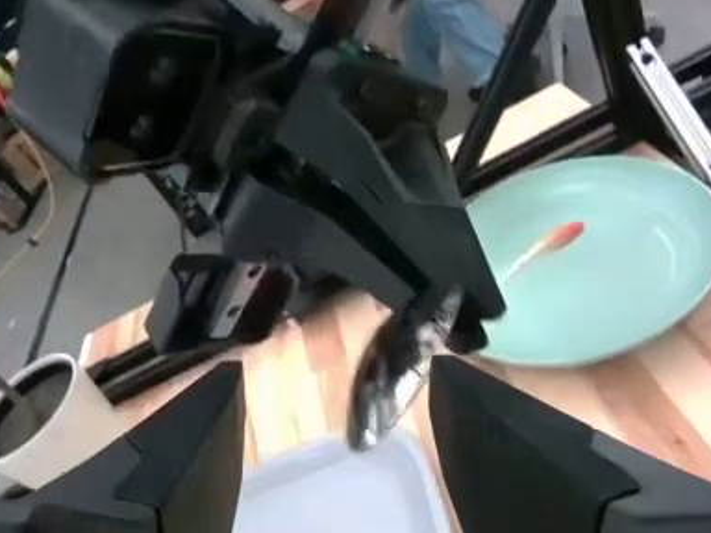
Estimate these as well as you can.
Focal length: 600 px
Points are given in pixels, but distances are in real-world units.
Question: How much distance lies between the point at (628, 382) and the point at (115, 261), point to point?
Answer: About 128.2 in

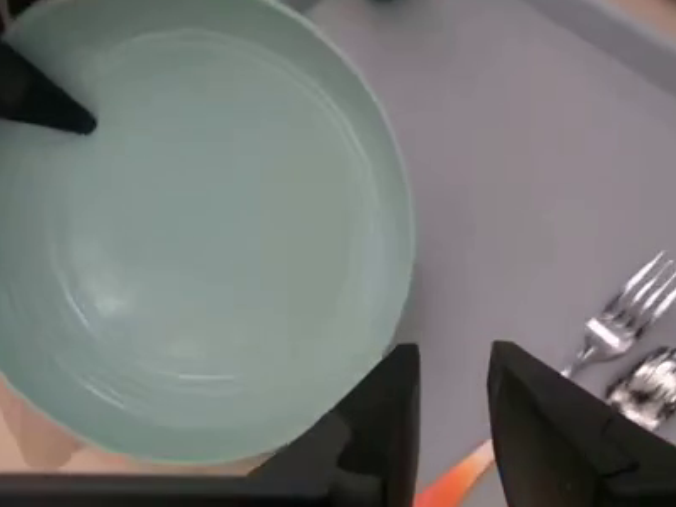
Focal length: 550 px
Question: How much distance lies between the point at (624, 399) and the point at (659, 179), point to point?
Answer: About 5.8 in

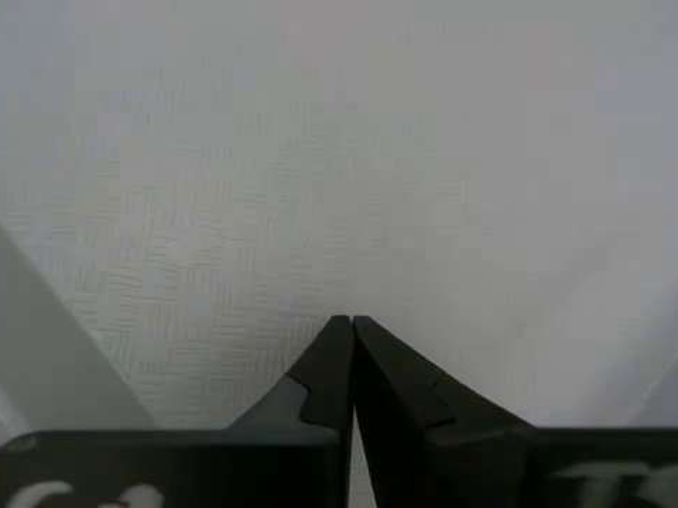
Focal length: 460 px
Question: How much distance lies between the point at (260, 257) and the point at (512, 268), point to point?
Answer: About 2.3 in

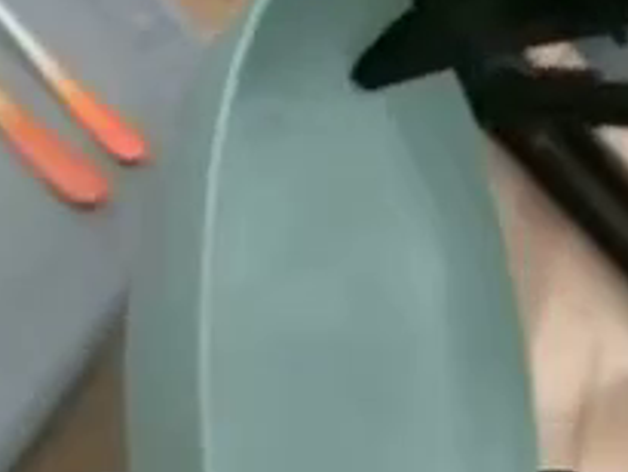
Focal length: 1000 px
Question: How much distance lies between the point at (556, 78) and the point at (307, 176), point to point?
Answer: About 13.1 in

